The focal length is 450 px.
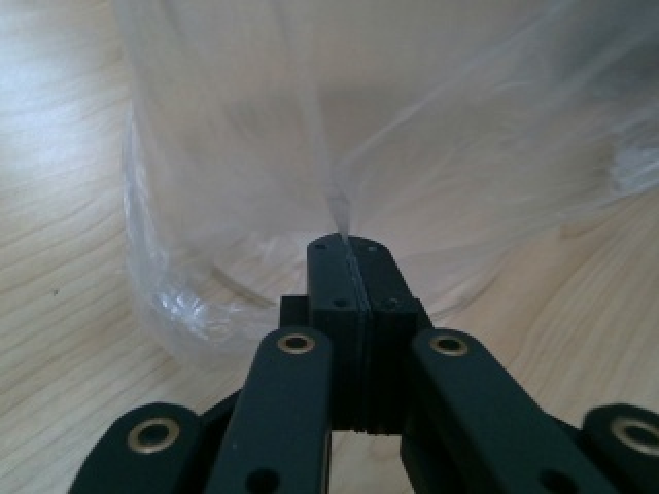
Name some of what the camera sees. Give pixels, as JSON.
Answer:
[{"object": "bag", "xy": [404, 134]}]

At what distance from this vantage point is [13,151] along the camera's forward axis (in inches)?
6.71

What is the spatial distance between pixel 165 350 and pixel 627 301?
16.8 centimetres

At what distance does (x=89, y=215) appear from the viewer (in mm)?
157

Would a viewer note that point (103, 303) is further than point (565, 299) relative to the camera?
No

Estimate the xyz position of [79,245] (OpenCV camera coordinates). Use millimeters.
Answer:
(-86, 0, 148)

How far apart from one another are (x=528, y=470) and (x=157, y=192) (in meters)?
0.158

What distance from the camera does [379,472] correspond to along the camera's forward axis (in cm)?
11.9

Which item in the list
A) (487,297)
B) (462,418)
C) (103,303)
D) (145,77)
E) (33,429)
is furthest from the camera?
(145,77)

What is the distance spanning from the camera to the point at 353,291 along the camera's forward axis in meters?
0.086

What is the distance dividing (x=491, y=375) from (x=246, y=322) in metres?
0.080

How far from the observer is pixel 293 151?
19.7 cm

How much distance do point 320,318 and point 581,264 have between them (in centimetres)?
14.6

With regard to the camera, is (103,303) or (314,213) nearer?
(103,303)

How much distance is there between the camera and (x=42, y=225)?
0.494ft

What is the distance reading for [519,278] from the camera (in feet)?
0.567

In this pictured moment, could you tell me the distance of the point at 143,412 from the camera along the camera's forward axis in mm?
58

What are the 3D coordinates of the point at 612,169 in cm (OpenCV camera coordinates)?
(13.9, -3.8, 22.6)
